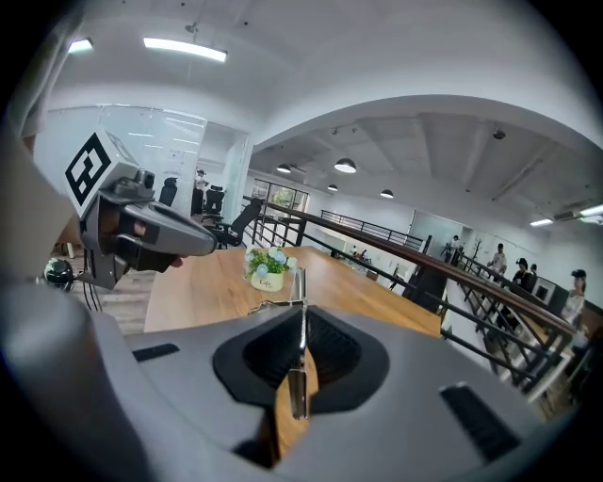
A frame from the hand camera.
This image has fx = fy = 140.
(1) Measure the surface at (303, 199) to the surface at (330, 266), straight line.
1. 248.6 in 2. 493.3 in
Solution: 1
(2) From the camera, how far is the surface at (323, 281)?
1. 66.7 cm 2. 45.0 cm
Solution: 1
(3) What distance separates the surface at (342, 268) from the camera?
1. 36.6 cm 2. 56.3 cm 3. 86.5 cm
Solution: 3
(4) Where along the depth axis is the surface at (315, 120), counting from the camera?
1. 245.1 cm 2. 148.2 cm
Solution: 2
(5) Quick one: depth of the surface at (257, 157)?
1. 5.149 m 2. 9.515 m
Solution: 1
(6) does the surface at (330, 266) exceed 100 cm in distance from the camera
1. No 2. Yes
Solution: 1
